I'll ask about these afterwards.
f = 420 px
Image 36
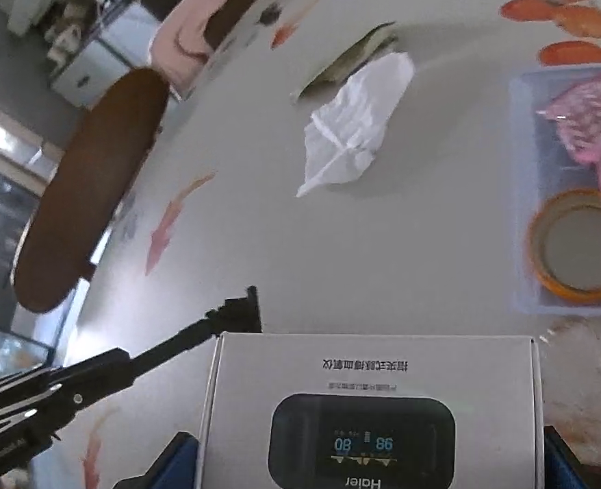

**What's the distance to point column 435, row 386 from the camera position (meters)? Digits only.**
0.093

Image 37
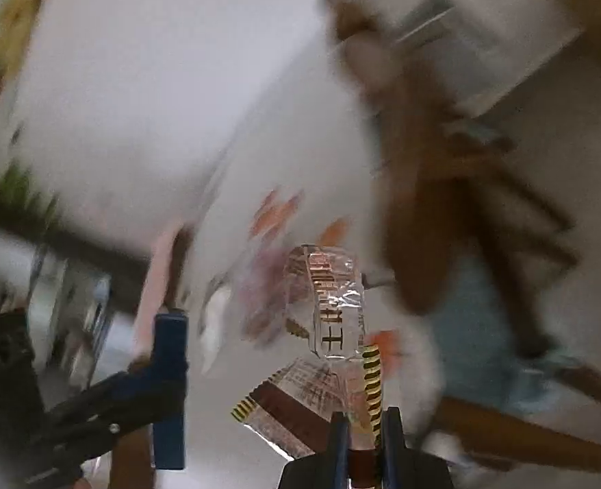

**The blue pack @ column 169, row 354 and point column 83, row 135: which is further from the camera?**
point column 83, row 135

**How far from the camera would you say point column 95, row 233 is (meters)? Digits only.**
1.724

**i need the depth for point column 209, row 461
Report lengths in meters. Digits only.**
0.550

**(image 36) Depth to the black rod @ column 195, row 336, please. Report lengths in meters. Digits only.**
0.249

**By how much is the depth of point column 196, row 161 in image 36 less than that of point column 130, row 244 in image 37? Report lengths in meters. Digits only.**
1.305

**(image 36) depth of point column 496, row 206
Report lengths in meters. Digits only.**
0.228

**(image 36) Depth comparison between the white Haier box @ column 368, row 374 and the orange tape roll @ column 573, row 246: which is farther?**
orange tape roll

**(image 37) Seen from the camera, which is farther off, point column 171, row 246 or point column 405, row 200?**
point column 171, row 246

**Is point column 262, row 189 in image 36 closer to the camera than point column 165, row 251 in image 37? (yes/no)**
Yes.

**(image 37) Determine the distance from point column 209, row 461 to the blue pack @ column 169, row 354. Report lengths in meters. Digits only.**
0.412

